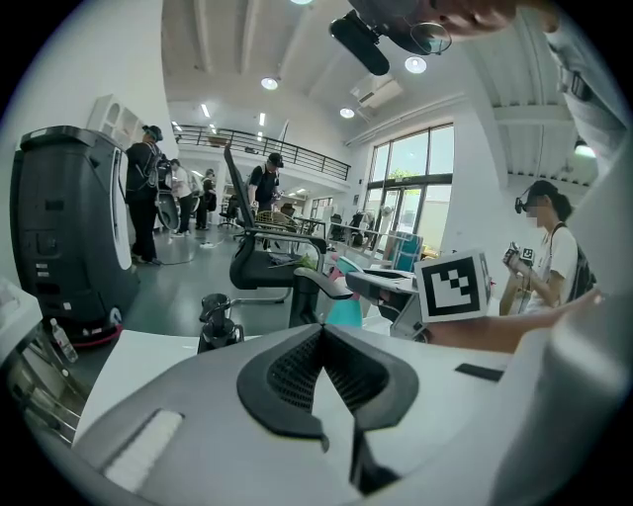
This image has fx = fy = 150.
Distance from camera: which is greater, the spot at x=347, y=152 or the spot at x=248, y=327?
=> spot at x=347, y=152
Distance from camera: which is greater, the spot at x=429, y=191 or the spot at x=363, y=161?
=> spot at x=363, y=161
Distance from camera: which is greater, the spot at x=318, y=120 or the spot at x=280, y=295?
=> spot at x=318, y=120
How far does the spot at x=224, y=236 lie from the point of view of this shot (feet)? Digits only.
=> 10.4
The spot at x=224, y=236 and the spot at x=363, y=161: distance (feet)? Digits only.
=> 18.6
